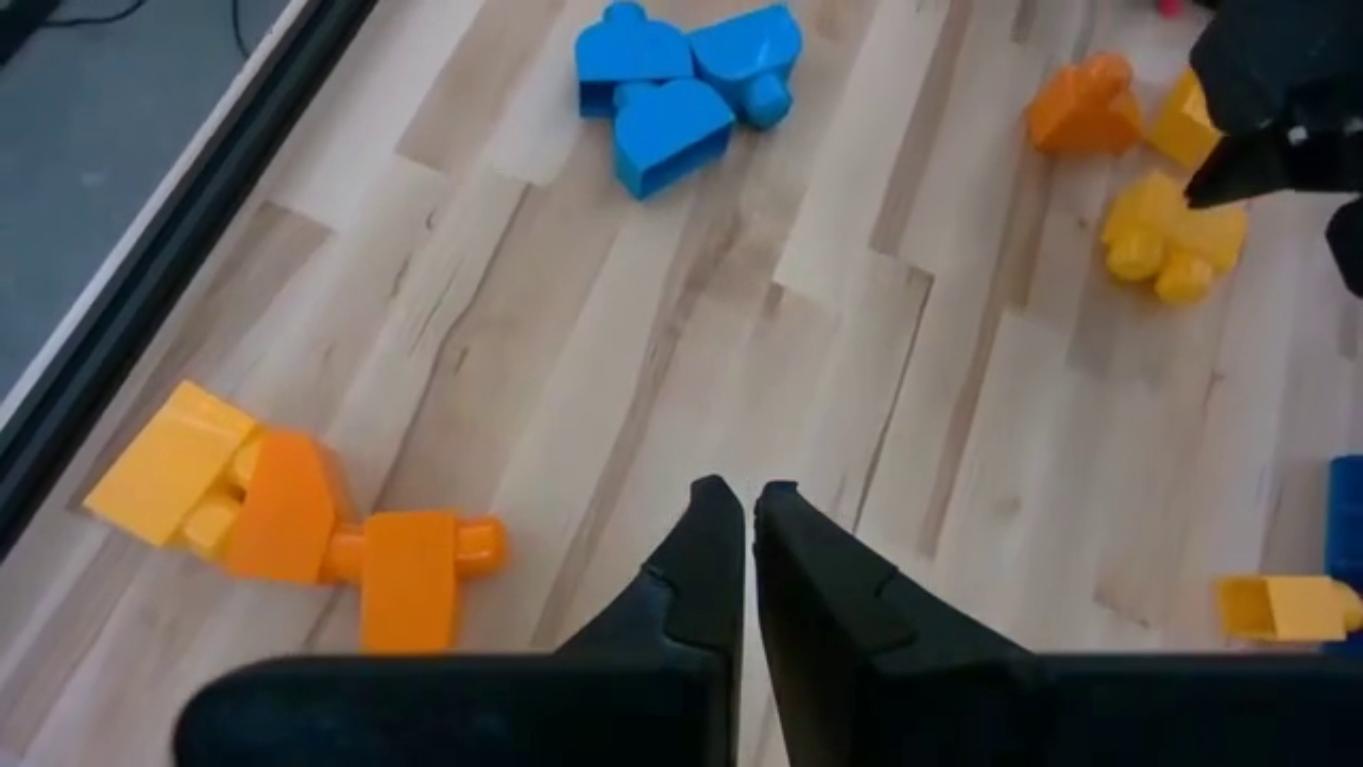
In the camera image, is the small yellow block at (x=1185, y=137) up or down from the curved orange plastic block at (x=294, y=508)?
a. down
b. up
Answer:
b.
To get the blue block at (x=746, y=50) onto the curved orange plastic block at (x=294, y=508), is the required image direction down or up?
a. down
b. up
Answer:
a.
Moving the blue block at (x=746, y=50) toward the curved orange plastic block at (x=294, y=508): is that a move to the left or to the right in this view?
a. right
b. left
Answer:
b.
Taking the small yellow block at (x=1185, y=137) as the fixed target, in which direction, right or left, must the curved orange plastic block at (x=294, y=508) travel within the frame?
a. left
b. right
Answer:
b.
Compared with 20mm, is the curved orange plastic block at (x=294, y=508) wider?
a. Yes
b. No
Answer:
a.
